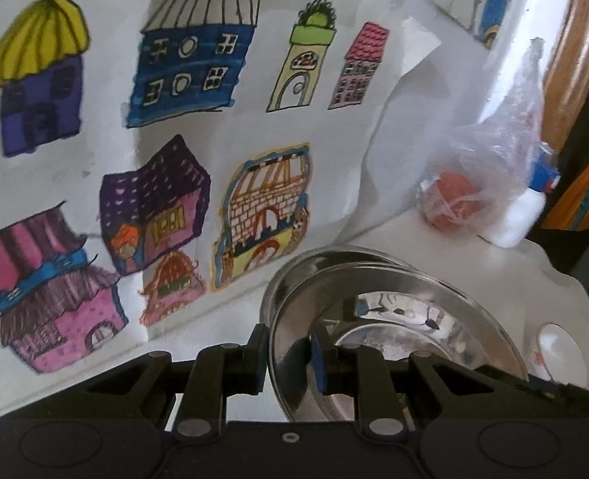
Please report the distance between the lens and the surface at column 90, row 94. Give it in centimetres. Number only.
9.0
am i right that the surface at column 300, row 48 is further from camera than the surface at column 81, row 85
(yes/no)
Yes.
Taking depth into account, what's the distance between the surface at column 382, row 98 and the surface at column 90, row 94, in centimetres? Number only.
20.0
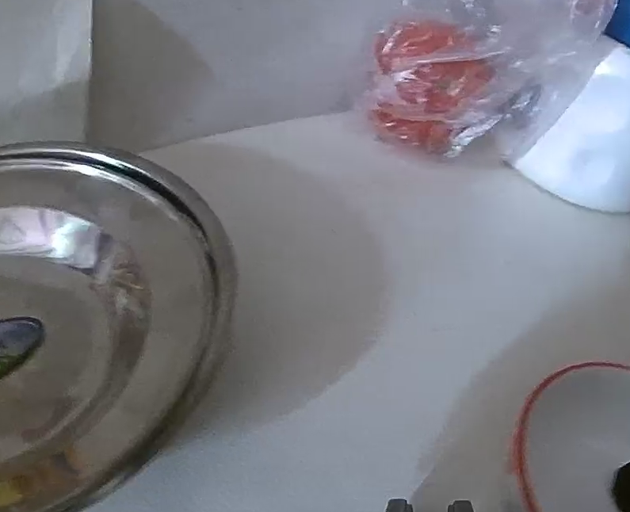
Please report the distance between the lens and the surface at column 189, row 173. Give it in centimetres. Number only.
27.2
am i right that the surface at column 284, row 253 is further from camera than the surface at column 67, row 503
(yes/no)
Yes.
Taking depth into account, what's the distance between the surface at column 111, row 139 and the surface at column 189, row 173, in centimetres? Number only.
4.4
